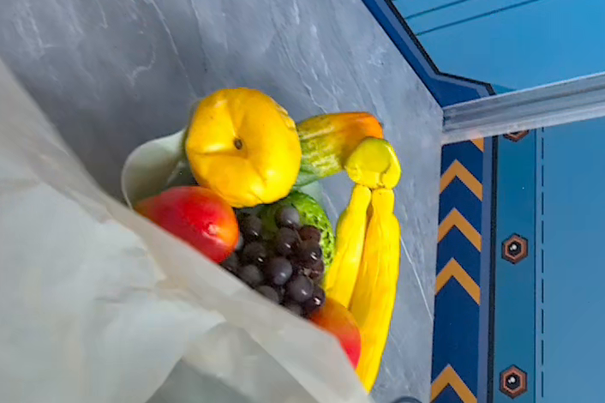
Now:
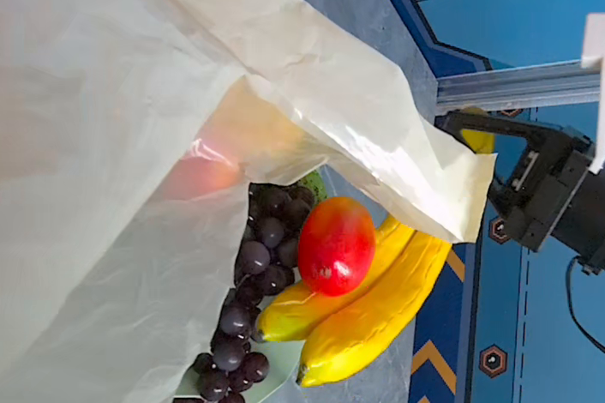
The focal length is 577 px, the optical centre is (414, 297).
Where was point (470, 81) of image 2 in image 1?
[474, 108]
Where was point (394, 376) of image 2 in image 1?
out of view
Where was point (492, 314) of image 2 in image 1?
[510, 334]
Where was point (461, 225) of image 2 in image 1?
moved
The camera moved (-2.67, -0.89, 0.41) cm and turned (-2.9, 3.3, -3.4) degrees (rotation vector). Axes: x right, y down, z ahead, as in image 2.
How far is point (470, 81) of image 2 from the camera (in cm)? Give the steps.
Match in image 1: (474, 108)
Lens distortion: small, but non-square pixels can throw off triangulation
Depth ≈ 94.3 cm
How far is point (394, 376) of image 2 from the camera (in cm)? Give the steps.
Match in image 1: out of view, so can't triangulate
Depth ≈ 79.1 cm
